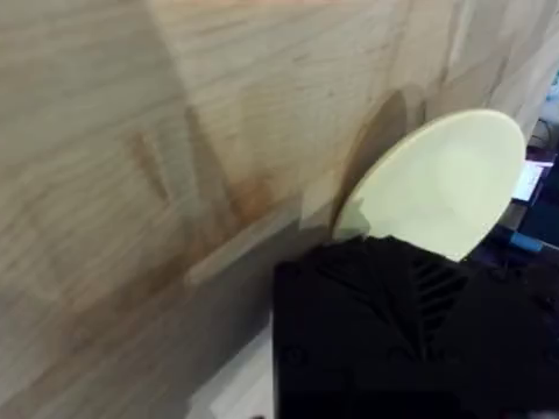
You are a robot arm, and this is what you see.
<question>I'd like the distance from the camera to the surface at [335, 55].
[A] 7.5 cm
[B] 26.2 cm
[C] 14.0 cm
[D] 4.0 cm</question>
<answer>[C] 14.0 cm</answer>
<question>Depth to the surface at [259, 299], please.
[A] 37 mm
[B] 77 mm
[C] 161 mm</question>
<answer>[C] 161 mm</answer>
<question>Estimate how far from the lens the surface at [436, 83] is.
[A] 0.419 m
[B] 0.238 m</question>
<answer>[B] 0.238 m</answer>
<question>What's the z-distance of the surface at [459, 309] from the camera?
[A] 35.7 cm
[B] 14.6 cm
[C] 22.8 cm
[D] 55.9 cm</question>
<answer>[B] 14.6 cm</answer>
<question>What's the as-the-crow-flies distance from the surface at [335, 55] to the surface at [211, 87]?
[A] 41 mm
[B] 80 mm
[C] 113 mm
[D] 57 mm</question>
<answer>[D] 57 mm</answer>
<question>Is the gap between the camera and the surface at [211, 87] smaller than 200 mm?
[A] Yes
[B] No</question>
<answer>[A] Yes</answer>
